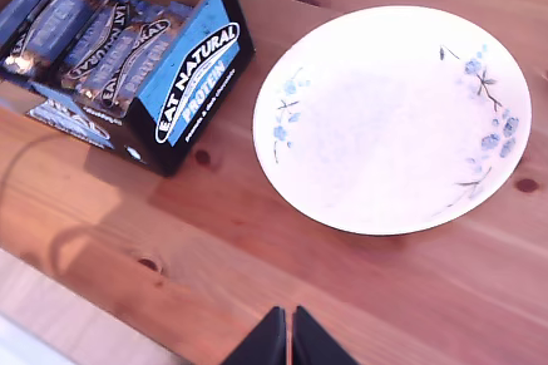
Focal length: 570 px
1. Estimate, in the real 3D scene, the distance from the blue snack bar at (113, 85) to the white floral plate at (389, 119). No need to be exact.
around 22 centimetres
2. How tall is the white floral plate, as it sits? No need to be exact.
around 4 centimetres
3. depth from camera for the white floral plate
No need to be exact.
around 43 centimetres
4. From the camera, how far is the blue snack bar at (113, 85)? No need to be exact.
around 46 centimetres
